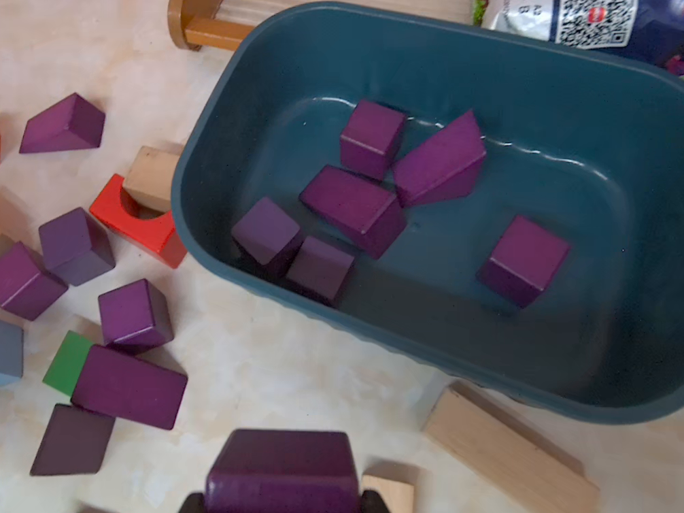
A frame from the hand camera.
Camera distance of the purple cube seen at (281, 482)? Approx. 8.2 centimeters
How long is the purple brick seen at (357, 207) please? Approx. 6.1 centimeters
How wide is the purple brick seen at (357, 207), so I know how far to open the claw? Approx. 3.3 centimeters
